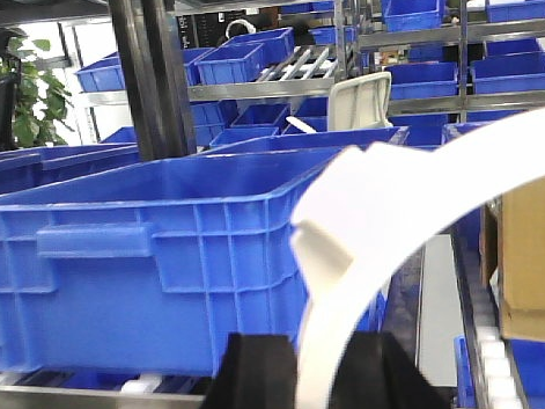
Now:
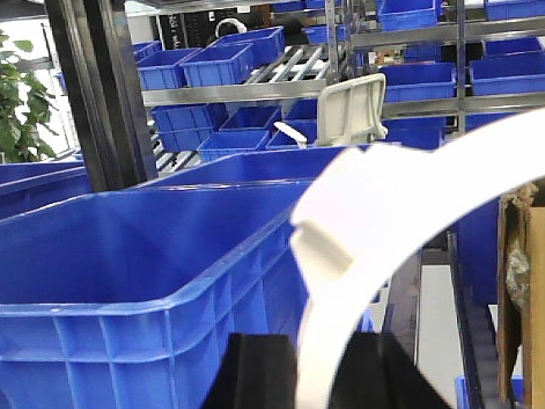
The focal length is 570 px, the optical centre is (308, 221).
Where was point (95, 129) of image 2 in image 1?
[147, 112]
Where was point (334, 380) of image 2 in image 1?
on the gripper
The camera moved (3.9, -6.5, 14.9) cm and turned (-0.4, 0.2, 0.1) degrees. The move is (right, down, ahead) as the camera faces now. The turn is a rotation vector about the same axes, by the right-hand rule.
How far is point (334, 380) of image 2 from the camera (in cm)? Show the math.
In image 1: it moves with the camera, so can't triangulate
Estimated depth ≈ 9.8 cm
